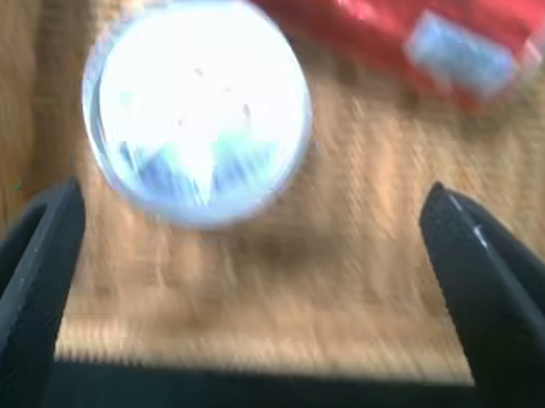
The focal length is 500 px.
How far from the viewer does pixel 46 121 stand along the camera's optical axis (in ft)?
0.708

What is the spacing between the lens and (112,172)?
0.131 m

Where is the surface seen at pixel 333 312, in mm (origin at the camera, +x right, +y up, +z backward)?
(28, -51, -236)

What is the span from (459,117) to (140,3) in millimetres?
157

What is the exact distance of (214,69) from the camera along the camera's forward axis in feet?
0.442

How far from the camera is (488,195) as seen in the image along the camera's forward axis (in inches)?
9.81

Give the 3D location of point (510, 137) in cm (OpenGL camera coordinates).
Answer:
(11.1, 3.1, -25.0)

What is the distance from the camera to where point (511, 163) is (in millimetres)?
251

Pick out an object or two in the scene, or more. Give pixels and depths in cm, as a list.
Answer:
- red packet [372, 6]: 18.3 cm

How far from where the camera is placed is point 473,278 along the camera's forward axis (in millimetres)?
111

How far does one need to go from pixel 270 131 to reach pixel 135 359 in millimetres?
143

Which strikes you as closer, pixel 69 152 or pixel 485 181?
pixel 69 152

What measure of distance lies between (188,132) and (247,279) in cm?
11.2

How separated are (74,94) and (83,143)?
0.074ft

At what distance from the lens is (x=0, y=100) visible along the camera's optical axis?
179mm

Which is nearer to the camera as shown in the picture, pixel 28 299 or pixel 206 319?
pixel 28 299

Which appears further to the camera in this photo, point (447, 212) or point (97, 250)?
point (97, 250)

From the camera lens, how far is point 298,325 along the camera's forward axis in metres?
0.206
